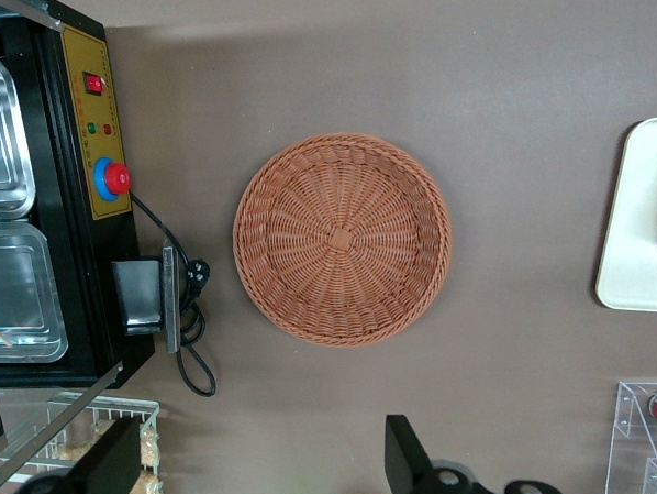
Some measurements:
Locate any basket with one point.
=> (342, 238)
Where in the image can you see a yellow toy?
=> I don't see a yellow toy.
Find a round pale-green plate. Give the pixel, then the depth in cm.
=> This image doesn't seem to have a round pale-green plate in it.
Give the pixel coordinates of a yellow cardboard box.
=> The camera can't see the yellow cardboard box from here.
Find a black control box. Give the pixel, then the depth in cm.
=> (98, 136), 53 cm
